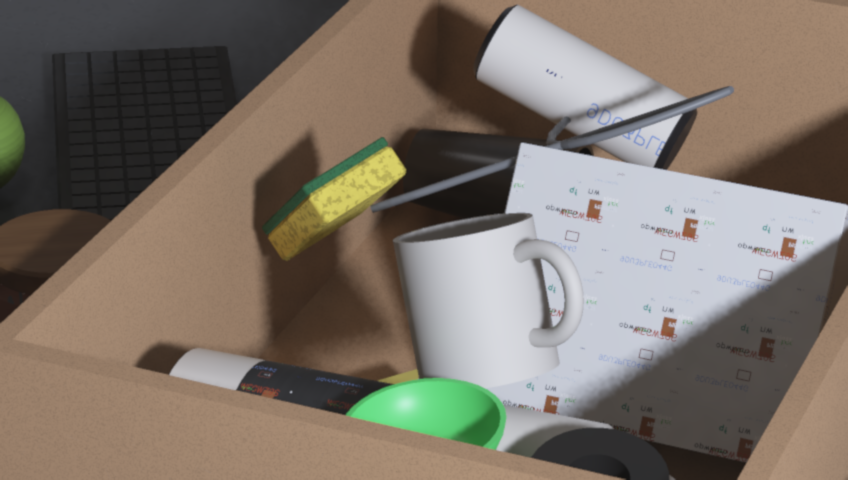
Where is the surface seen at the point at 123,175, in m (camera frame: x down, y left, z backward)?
(-0.044, 0.204, -1.926)

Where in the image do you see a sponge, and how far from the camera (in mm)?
(333, 198), 1595 mm

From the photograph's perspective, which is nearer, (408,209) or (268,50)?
(408,209)

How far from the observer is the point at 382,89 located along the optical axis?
185.0cm

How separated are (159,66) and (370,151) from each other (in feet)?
1.63

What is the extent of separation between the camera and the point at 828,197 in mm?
1869

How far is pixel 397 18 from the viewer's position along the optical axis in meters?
1.85

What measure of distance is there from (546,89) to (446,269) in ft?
1.00

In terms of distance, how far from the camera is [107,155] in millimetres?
1948

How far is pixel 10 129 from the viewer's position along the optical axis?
189.7cm

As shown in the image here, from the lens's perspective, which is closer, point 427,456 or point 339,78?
point 427,456

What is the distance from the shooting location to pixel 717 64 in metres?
1.86

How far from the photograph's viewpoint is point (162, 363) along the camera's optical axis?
160.5 cm

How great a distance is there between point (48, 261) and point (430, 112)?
0.45 meters

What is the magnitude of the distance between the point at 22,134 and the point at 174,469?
1.836 feet

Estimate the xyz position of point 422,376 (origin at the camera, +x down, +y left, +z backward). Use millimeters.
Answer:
(71, 1, -1482)

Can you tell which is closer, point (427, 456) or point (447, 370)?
point (427, 456)

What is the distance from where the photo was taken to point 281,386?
1.49 metres
